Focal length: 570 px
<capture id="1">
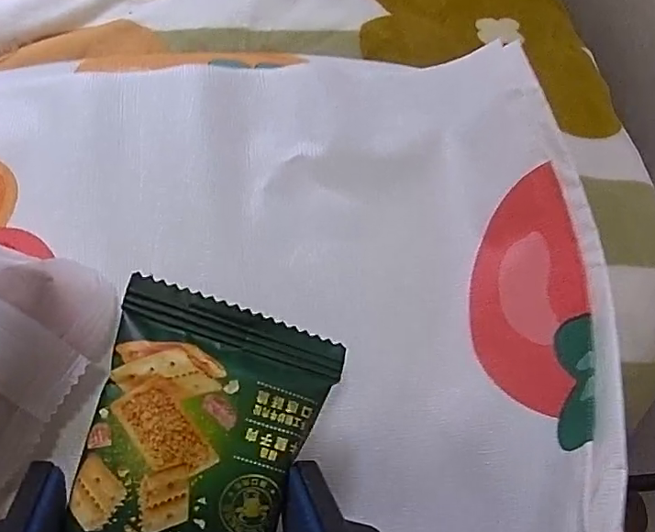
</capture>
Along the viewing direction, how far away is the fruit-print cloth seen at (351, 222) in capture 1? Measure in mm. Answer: 175
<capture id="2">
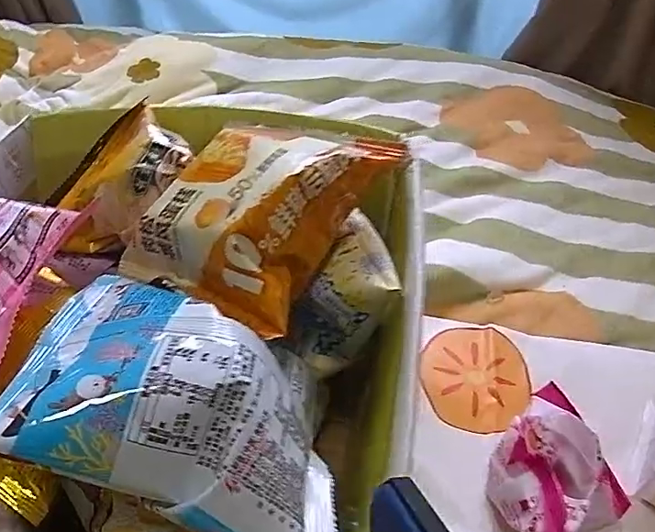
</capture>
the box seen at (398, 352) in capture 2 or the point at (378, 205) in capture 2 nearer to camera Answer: box seen at (398, 352) in capture 2
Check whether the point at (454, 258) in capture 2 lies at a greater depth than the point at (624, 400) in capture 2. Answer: Yes.
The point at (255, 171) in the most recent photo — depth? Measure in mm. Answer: 256
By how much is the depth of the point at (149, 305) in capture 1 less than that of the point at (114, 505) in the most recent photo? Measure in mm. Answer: 88
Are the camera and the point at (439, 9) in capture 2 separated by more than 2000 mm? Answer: No.
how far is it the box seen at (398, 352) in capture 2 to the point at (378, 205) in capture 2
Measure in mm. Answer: 111
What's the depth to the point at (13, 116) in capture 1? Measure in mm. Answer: 170
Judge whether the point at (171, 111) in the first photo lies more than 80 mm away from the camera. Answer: Yes.
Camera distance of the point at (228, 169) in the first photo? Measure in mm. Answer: 175
